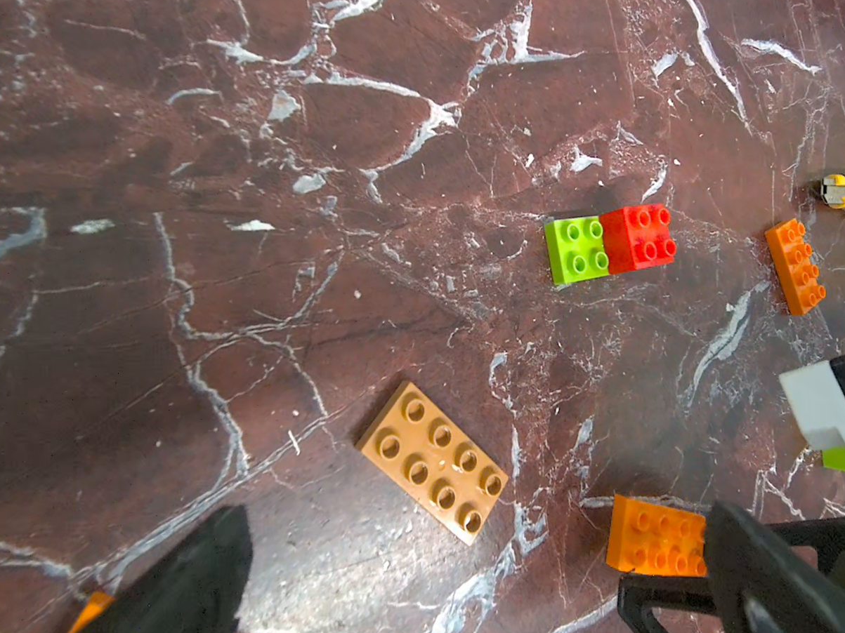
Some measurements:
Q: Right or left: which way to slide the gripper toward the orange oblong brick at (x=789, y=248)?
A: Right.
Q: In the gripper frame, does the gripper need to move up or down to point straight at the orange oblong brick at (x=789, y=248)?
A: Move down.
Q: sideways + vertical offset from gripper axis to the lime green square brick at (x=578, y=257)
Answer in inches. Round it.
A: Right: 2 inches; down: 1 inch.
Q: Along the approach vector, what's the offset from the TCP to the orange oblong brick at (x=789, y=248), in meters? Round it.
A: 0.26 meters.
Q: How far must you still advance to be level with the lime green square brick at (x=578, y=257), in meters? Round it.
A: 0.16 meters.
